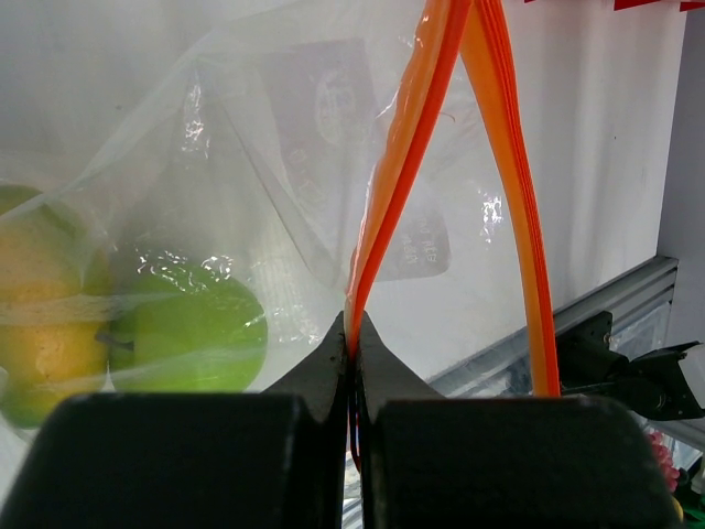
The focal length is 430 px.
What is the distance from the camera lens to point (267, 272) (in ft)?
0.963

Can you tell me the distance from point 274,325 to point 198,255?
74 millimetres

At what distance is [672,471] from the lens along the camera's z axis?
2.634 ft

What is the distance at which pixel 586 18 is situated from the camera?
0.421 metres

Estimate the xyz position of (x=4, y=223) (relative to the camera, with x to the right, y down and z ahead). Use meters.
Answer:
(-0.173, -0.022, 0.210)

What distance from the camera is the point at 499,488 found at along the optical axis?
0.099 ft

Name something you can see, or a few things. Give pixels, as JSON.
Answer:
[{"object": "zipper", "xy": [389, 198]}]

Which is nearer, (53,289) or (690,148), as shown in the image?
(53,289)

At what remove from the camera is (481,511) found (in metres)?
0.030

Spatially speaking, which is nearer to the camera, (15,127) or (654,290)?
(15,127)

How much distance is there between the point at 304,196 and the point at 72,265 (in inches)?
5.62

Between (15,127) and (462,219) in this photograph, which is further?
(462,219)

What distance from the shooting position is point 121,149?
22.9cm

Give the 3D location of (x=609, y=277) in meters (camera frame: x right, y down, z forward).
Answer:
(0.340, 0.012, 0.574)

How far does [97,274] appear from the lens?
0.236m

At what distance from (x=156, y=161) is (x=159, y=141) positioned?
0.011 metres

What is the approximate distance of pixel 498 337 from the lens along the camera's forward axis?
0.462m

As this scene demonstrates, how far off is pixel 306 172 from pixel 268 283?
0.264ft
